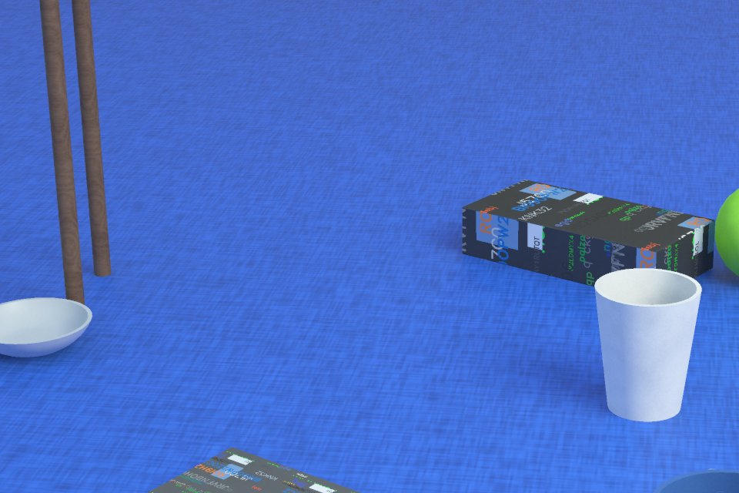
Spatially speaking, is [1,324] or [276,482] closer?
[276,482]

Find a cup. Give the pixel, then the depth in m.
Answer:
(646,340), 1.077 m

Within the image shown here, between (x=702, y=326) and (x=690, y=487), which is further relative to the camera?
(x=702, y=326)

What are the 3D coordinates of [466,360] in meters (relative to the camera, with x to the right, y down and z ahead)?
(0.068, 0.079, 1.202)

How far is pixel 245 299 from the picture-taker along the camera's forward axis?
132.0cm

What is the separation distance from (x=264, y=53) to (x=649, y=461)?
3.678 ft

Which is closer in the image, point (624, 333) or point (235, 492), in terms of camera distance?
point (235, 492)

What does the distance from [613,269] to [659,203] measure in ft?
0.72

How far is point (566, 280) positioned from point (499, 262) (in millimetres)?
63

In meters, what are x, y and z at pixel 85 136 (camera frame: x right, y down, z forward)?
(-0.219, -0.085, 1.335)

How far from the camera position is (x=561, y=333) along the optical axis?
1.24 meters

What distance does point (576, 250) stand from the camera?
1.33 meters

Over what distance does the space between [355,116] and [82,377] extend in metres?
0.67

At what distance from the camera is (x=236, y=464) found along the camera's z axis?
3.385 feet

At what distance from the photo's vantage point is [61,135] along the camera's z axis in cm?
124.2

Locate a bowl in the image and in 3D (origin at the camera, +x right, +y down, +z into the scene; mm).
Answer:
(41,325), at (-240, 58, 1267)

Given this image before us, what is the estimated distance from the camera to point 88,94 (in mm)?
1323

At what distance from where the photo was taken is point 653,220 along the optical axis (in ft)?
4.41

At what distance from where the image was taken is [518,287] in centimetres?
132.9
